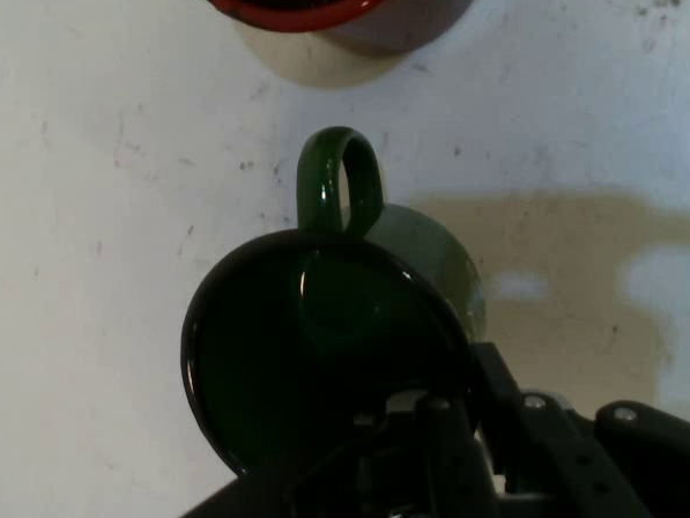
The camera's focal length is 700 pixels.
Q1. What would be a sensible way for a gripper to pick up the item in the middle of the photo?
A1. Close the jaws gently on its rim or its looped handle, and keep it level while lifting.

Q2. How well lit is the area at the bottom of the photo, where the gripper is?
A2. It is very dark there, so the gripper's details are hard to make out.

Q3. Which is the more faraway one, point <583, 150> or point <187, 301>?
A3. point <187, 301>

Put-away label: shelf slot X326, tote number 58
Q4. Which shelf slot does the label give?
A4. Slot X326

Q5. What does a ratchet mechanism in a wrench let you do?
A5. It lets you keep turning a fastener one way by swinging the handle back and forth without taking the wrench off.

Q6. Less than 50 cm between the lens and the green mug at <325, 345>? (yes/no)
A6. yes

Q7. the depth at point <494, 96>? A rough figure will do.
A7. 28 cm

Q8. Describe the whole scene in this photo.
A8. A dark green mug with a looped handle sits on a scuffed white surface, with a paler green rounded shape just behind it. Part of a red-rimmed item shows at the top edge, and black gripper parts with metal screws reach in from the bottom.

